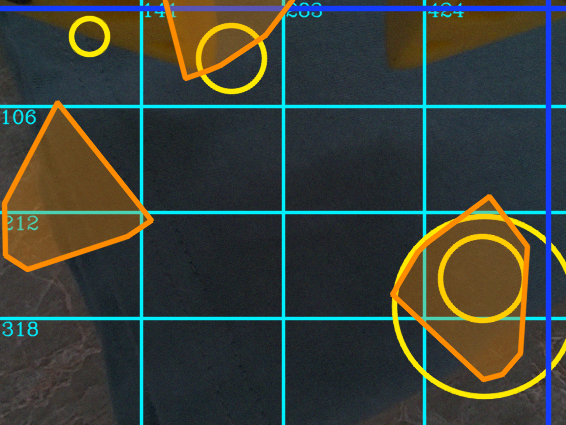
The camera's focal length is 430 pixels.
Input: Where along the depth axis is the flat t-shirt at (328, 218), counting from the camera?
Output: 11.1 centimeters
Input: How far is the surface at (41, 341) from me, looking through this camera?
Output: 10.3 centimeters
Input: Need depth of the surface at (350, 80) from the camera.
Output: 12.0 centimeters
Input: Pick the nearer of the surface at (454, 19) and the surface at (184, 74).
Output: The surface at (454, 19)
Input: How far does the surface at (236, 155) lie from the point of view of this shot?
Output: 11.5 centimeters
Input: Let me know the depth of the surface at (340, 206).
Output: 11.2 centimeters
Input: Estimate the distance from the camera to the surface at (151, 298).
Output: 10.5 centimeters
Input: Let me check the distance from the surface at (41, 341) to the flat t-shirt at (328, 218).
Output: 7.5 centimeters
